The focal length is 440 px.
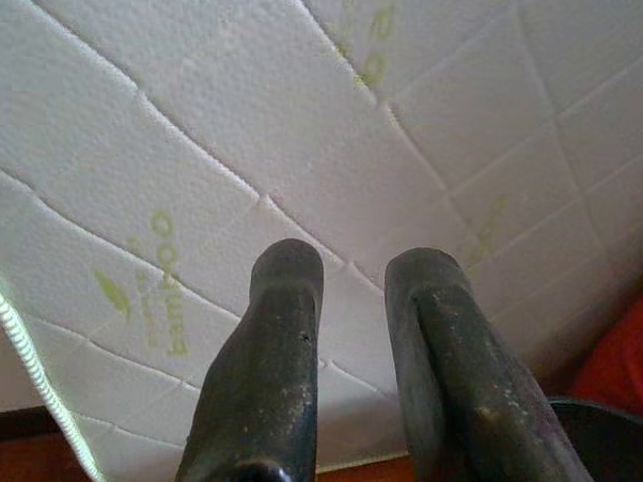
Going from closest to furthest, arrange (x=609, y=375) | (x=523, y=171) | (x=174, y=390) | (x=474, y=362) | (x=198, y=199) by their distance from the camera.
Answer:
1. (x=474, y=362)
2. (x=198, y=199)
3. (x=523, y=171)
4. (x=174, y=390)
5. (x=609, y=375)

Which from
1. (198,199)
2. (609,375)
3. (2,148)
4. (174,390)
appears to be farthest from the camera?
(609,375)

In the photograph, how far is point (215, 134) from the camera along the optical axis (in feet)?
0.89

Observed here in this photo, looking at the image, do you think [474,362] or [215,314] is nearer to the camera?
[474,362]

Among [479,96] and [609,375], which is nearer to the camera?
[479,96]

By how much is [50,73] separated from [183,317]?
0.704ft

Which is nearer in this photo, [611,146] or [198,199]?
[198,199]

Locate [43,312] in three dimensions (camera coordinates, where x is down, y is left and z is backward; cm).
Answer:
(5.6, 21.7, -33.2)

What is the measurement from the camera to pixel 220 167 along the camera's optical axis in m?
0.29

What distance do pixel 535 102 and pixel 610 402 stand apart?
0.41 metres

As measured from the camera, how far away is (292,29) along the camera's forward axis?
241mm

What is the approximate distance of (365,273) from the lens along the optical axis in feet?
1.28

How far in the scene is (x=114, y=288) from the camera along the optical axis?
1.090ft

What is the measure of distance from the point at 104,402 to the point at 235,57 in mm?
363

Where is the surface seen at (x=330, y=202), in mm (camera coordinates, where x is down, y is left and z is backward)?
(-29, -7, -328)

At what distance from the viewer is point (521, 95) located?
1.009 ft

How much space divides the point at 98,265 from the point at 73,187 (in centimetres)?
6.9

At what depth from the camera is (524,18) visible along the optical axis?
270 mm

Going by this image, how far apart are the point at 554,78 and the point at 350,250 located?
199 millimetres

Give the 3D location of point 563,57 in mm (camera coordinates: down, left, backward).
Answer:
(-127, -168, -295)

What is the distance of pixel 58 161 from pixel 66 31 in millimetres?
78

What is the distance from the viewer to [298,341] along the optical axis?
65mm

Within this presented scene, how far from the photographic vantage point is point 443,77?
11.12 inches
